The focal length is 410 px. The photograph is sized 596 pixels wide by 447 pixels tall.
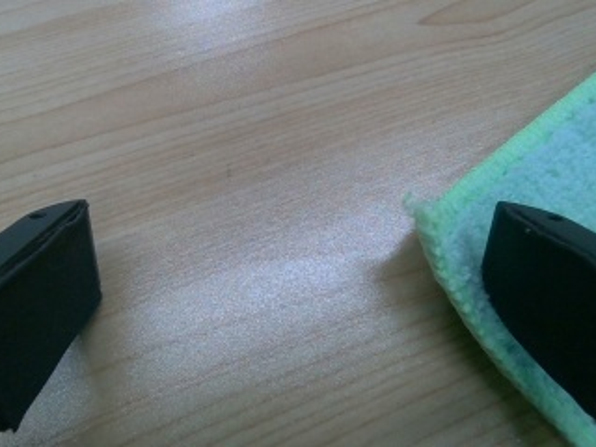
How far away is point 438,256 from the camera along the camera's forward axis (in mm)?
91

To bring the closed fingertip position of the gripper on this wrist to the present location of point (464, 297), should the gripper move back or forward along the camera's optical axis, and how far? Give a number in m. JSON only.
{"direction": "back", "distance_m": 0.019}

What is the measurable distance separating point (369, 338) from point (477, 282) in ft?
0.087

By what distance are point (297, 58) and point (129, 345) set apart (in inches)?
3.77

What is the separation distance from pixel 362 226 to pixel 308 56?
2.32 inches

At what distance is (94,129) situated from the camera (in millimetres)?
110

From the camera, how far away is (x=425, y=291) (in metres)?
0.100

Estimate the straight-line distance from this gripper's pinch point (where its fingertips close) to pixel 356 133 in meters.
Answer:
0.032

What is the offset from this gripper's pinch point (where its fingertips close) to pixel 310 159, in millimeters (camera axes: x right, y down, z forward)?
(8, -13, 5)

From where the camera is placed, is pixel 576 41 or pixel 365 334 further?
pixel 576 41

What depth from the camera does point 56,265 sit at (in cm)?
6.7

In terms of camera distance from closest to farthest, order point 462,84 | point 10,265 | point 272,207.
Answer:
point 10,265 → point 272,207 → point 462,84

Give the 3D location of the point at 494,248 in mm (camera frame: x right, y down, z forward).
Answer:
(41, 5, 88)

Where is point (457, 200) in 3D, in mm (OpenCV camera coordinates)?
(37, -5, 99)

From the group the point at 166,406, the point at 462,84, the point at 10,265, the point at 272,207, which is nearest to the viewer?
the point at 10,265

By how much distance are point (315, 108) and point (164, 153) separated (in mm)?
46

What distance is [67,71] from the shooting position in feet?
0.383

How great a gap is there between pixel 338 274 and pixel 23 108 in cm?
10.1

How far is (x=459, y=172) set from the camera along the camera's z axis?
116 mm

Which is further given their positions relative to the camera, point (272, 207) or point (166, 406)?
point (272, 207)

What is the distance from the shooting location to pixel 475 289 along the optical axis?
0.090m

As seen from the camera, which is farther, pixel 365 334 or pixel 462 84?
pixel 462 84

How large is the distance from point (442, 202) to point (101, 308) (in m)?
0.084

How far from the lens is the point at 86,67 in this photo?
118 mm

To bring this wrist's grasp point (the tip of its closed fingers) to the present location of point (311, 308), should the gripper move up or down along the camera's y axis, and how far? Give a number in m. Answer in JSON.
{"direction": "down", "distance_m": 0.025}

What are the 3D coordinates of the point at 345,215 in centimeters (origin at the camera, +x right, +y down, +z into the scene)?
(1.2, -0.2, 10.7)

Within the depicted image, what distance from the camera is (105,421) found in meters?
0.082
